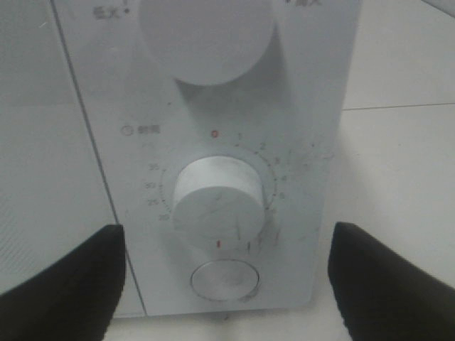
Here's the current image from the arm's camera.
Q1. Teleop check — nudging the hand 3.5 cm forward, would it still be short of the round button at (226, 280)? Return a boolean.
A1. true

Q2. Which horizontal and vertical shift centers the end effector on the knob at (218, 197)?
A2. 0.3 cm to the left; 1.2 cm up

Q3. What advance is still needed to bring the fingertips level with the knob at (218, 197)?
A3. about 1.5 cm

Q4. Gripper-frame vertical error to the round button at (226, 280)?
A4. 5.5 cm down

